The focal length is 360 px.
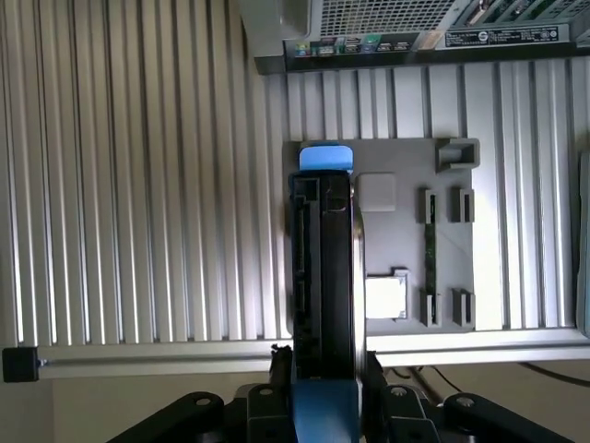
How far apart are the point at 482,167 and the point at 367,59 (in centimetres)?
17.2

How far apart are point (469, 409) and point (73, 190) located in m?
0.445

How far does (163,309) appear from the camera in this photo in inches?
16.16

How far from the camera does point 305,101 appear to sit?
15.84 inches

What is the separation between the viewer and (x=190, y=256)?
41.1 cm

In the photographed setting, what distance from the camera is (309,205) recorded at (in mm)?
115

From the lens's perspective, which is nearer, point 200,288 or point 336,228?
point 336,228

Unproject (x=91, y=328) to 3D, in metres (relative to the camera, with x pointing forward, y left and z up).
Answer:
(0.413, 0.233, -0.117)

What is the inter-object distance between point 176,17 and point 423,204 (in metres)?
0.344

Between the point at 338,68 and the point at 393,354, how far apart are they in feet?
1.044

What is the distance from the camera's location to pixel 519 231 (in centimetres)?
39.8

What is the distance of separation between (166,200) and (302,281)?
1.098 feet

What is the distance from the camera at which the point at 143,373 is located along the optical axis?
0.410m

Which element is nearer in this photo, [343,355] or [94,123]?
[343,355]

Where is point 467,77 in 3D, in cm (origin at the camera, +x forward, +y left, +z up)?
(39.5, -19.1, 16.3)

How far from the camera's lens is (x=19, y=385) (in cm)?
43.5

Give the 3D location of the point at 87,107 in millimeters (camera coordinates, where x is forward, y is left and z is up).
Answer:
(409, 236, 135)

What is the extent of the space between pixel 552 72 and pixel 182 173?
1.384 ft

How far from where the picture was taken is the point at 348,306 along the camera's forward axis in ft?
0.362

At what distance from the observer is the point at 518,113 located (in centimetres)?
39.4
